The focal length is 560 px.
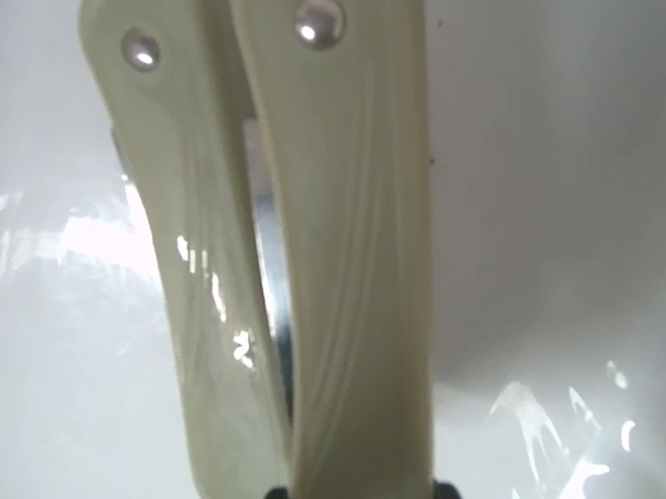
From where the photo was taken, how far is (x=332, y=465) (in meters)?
0.078

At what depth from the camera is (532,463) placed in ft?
0.381

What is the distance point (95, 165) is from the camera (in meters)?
0.098

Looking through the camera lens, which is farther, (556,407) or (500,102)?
(556,407)

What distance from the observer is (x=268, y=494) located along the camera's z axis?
0.312 ft

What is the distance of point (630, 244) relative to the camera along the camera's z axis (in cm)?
9.8

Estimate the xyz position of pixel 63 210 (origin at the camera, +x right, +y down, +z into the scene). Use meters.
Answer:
(-0.048, -0.007, 0.102)

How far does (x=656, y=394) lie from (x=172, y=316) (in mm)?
87

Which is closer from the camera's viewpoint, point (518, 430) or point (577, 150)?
point (577, 150)

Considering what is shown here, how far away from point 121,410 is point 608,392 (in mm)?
97

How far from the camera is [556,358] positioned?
0.109 metres

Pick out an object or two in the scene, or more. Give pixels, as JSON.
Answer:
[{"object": "held green knife", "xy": [352, 237]}]

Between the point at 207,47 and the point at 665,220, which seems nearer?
the point at 207,47

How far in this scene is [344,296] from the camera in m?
0.068

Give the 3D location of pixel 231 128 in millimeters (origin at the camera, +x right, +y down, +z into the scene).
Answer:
(-14, -16, 79)

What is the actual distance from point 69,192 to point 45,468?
0.210ft

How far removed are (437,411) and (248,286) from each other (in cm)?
5.0

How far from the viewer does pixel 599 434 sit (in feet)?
0.358
